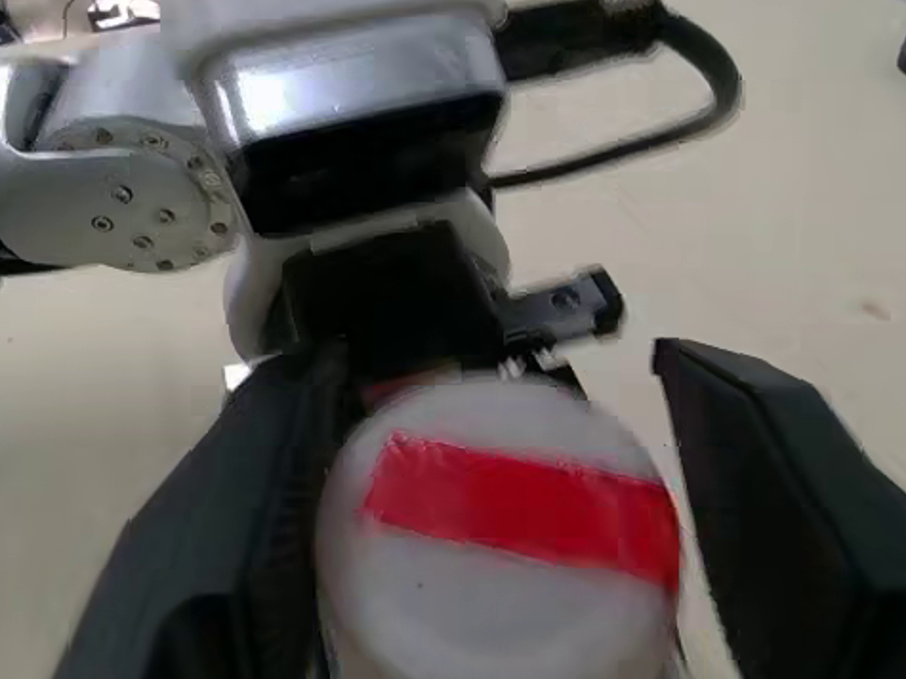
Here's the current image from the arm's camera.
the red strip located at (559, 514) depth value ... 0.08 m
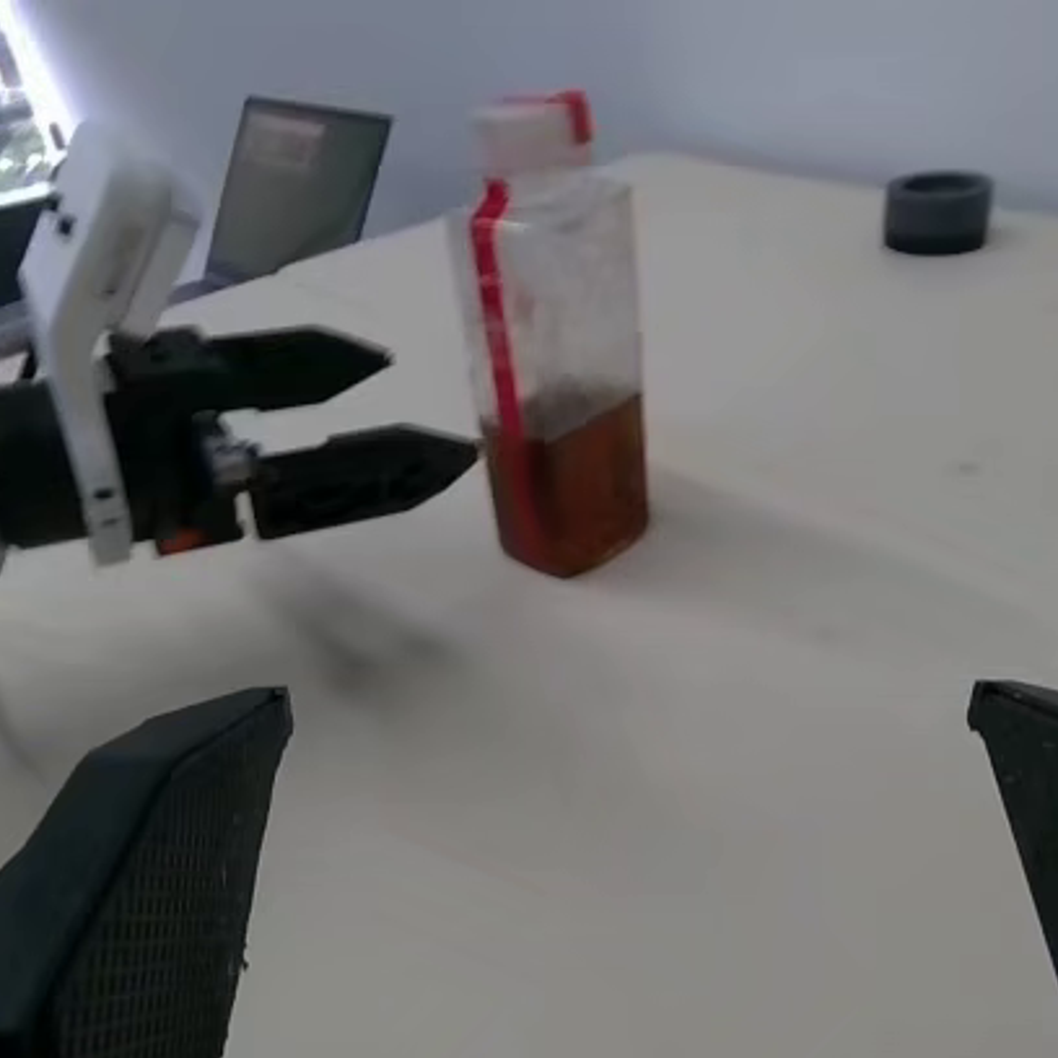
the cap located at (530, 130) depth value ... 0.33 m
